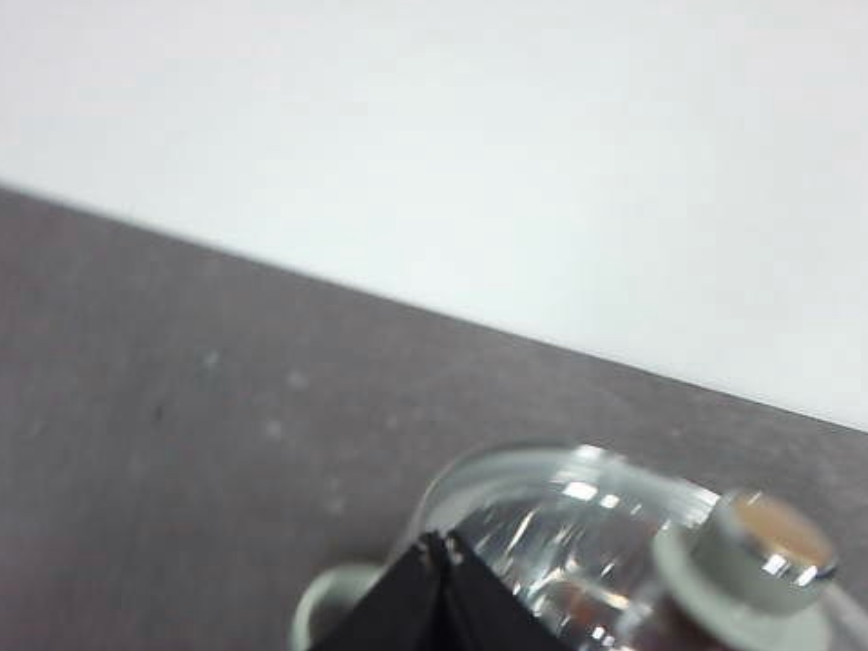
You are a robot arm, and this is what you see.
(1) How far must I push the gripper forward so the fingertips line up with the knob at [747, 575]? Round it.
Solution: 13 centimetres more.
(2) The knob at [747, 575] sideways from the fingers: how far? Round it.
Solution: 10 centimetres right, more or less.
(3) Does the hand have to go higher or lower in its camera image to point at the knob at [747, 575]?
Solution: Head down to aim at the knob at [747, 575].
